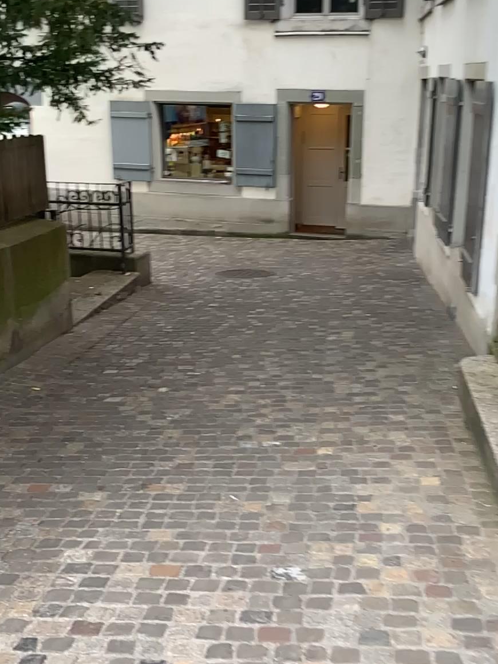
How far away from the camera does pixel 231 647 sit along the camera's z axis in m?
2.79

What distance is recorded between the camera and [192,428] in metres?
4.97

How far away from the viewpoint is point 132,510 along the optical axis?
3.90 m

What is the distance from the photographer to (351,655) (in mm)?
2723

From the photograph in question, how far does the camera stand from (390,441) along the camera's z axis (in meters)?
4.65

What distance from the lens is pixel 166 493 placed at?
4.08 meters

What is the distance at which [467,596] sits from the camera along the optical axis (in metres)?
3.04

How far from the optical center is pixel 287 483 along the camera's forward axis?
13.5 feet

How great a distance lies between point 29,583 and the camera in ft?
10.7
